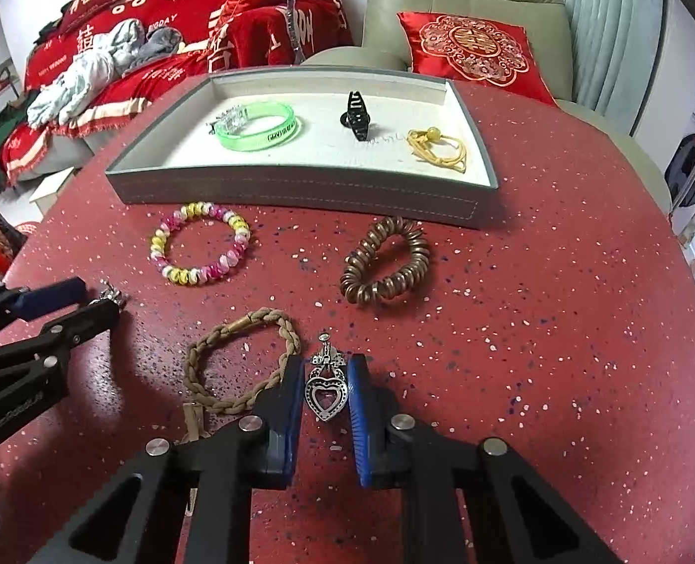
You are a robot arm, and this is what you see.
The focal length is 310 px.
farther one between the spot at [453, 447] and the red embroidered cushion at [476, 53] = the red embroidered cushion at [476, 53]
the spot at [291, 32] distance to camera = 58.0 cm
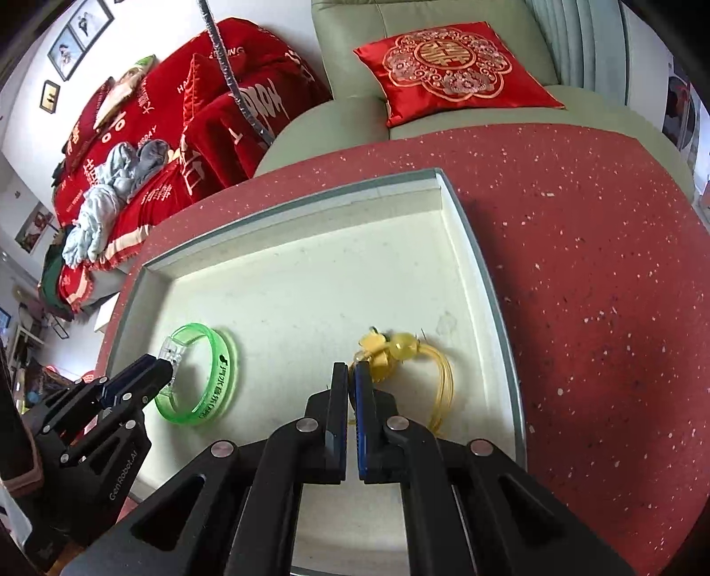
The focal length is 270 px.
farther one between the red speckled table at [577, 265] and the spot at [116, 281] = the spot at [116, 281]
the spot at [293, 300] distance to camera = 17.6 cm
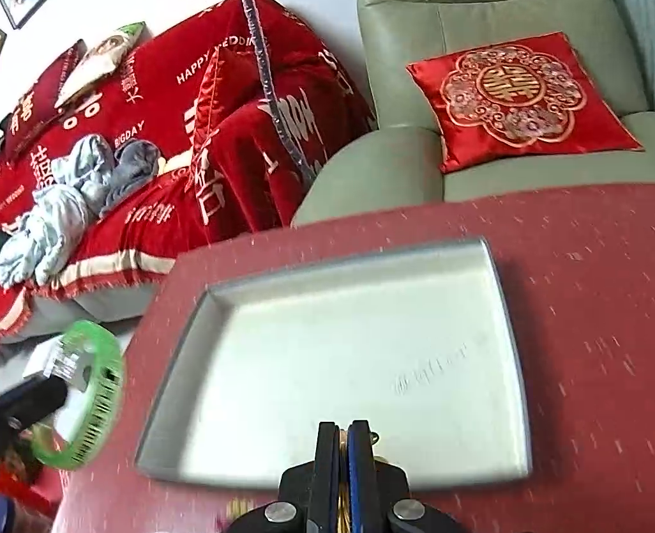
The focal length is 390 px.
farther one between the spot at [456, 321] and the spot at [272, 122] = the spot at [272, 122]
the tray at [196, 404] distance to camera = 33.3 cm
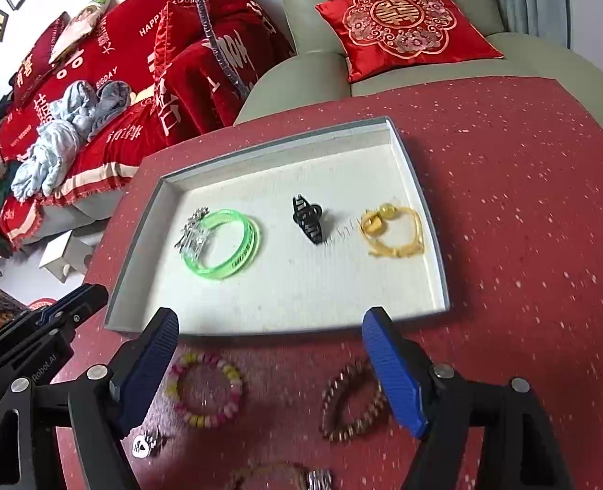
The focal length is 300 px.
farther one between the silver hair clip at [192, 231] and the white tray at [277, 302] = the silver hair clip
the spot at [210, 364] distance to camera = 21.9 cm
